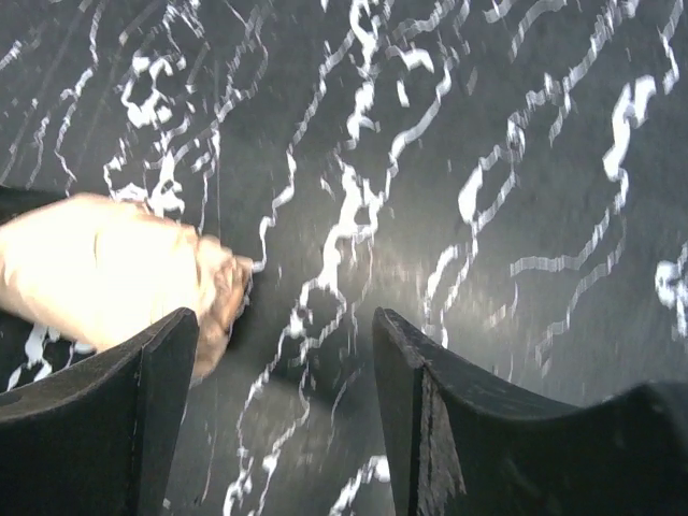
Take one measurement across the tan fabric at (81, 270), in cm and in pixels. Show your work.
Actual size ≈ 6.0 cm
Edges: (57, 329), (112, 200)
Apparent size = √((112 - 57)² + (329 - 200)²) = 140 px
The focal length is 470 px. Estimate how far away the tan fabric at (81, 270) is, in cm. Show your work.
Depth = focal length × actual size / apparent size = 470 × 6.0 / 140 = 20.1 cm
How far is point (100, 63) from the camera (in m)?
0.264
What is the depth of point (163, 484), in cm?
11.2
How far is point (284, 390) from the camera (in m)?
0.234
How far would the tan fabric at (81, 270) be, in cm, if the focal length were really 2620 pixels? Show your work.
Depth = focal length × actual size / apparent size = 2620 × 6.0 / 140 = 112.3 cm
